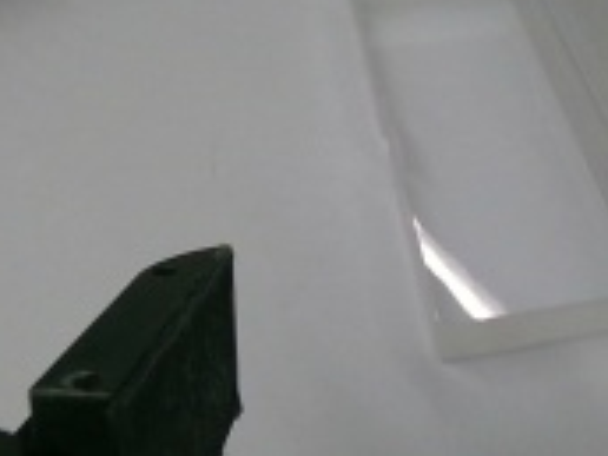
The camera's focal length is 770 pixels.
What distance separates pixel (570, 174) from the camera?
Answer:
25.6 centimeters.
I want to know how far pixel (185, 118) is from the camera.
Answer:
29.7 centimeters.
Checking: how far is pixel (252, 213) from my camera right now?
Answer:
26.2 centimeters.
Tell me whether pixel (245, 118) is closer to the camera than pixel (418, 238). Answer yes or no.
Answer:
No.
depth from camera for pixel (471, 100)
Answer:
28.4 centimeters.
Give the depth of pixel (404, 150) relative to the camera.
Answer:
27.3 centimeters.
